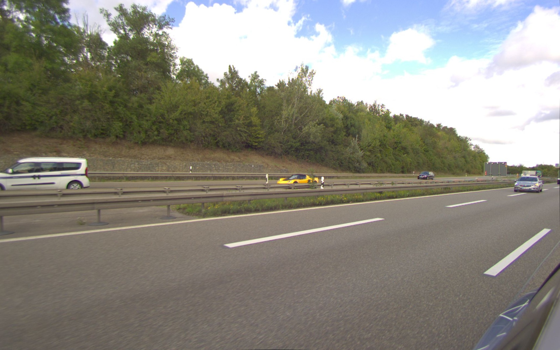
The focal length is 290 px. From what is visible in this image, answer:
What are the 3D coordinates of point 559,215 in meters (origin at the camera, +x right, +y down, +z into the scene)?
(10.51, 1.55, 10.74)

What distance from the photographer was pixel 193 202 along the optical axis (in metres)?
9.66

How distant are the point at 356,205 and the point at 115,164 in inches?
799

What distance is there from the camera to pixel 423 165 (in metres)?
78.1

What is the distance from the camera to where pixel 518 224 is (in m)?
8.59

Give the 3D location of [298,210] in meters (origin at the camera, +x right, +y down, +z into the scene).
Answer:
(0.89, 1.46, 11.36)

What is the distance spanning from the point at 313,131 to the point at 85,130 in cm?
2644

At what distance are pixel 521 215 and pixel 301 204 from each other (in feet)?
26.6

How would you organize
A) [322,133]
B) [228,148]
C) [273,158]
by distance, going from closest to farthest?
[228,148] → [273,158] → [322,133]

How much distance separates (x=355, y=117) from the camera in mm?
58719

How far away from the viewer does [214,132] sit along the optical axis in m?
33.7

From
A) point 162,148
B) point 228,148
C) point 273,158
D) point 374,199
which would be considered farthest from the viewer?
point 273,158

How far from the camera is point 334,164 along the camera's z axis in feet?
151

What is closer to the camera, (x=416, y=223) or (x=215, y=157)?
(x=416, y=223)

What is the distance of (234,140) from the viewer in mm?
33851

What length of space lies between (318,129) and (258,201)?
28338 mm

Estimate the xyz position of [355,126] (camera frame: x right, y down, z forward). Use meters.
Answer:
(16.20, -8.90, 58.86)

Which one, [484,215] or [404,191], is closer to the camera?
[484,215]

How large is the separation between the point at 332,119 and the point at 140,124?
3171 centimetres

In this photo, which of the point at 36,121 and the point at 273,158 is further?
the point at 273,158

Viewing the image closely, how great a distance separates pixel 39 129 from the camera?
2246cm

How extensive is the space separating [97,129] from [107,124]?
34.5 inches

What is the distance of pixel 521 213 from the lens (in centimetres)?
1124
